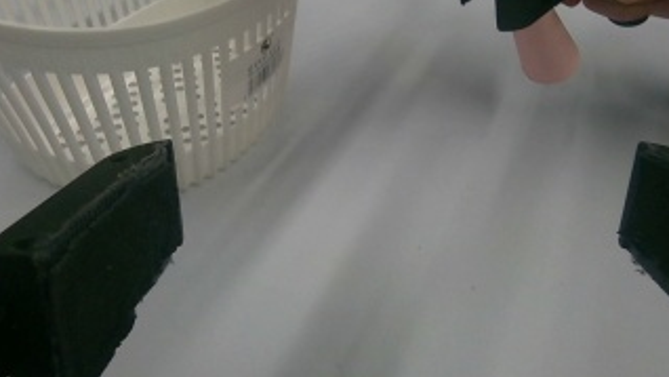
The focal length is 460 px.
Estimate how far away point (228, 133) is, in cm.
21.6
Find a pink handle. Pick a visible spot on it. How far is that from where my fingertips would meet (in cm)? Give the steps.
Where the fingertips would meet: at (398, 156), depth ≈ 11.4 cm
Pink handle: at (543, 41), depth ≈ 22.0 cm
Ahead = object depth - fingertip depth = 22.0 - 11.4 = 10.6 cm
Right of the fingertips ≈ 7.9 cm
Down from the fingertips ≈ -4.9 cm
Distance = √(ahead² + right² + down²) = √(10.6² + 7.9² + (-4.9)²) = 14.1 cm
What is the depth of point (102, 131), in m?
0.181
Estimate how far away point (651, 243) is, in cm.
7.9
